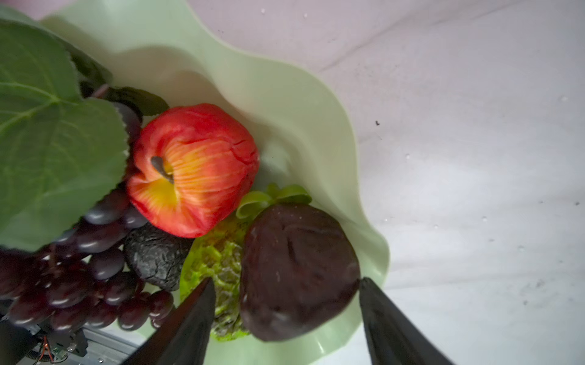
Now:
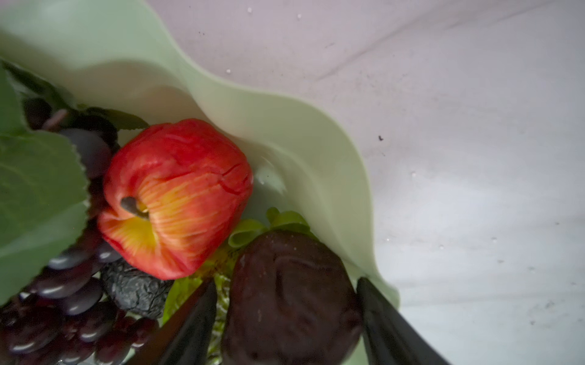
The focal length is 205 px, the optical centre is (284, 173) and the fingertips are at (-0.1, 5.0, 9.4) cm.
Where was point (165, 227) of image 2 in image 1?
[185, 183]
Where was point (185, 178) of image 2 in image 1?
[203, 142]
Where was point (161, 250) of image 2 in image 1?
[181, 207]
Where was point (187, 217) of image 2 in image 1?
[204, 175]
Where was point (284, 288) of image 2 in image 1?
[296, 251]
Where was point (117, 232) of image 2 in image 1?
[143, 194]
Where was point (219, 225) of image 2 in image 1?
[231, 187]
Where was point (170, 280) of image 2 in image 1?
[186, 244]
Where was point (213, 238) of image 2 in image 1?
[225, 198]
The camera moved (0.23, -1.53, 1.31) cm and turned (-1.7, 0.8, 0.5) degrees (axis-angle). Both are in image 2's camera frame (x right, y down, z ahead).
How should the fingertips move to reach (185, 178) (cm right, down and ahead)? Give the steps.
Match in image 1: (203, 142)
Lens distortion: small, but non-square pixels can throw off triangulation
Depth: about 7.6 cm
Right of the camera = (x - centre x) * depth / focal length = (185 - 284) * 7.6 / 205 = -3.7 cm
Down from the camera = (y - centre y) * depth / focal length = (178 - 173) * 7.6 / 205 = 0.2 cm
Offset = (right, down, depth) - fingertips = (-3.7, 0.2, 7.6) - (-0.1, 5.0, 9.4) = (-3.6, -4.8, -1.8) cm
Between the fingers? no
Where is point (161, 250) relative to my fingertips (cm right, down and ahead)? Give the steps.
Match in image 1: (181, 207)
Lens distortion: small
Corrected for the turn = (181, 207) rotated by (1.7, -0.8, -0.5) degrees = (178, 202)
Shift in y = 202 - 250 = -48 px
Pixels from centre = 202 - 173 = 29 px
Depth = (focal length * move down - pixels from centre * move ahead) / shift = (205 * (-1.53) - 29 * 1.31) / (-48) = (-313.65 - 37.99) / (-48) = -351.64 / (-48) = 7.3 cm
Right of the camera: about -4.4 cm
Down from the camera: about 2.6 cm
Offset = (right, down, depth) - fingertips = (-4.4, 2.6, 7.3) - (-0.1, 5.0, 9.4) = (-4.3, -2.4, -2.1) cm
Between the fingers? no
